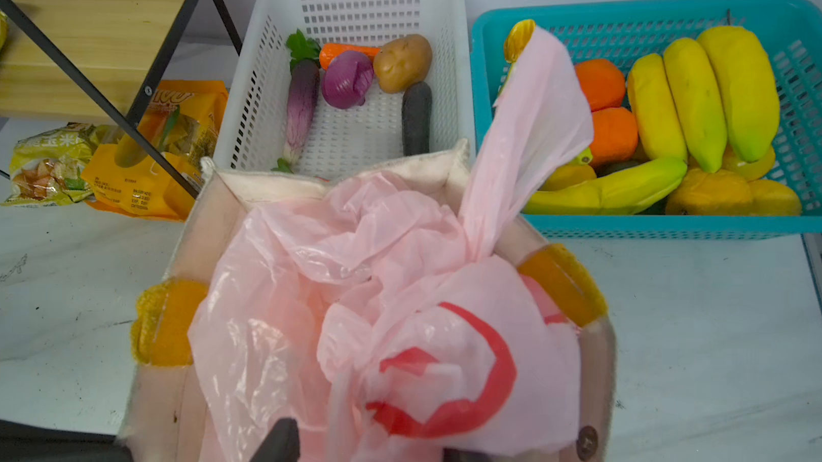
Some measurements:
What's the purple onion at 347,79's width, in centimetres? 5.8
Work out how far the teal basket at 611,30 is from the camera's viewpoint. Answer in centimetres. 39.3
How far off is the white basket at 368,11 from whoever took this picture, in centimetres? 46.9
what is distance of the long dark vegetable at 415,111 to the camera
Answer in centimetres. 42.6
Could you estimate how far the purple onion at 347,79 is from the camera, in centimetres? 43.1
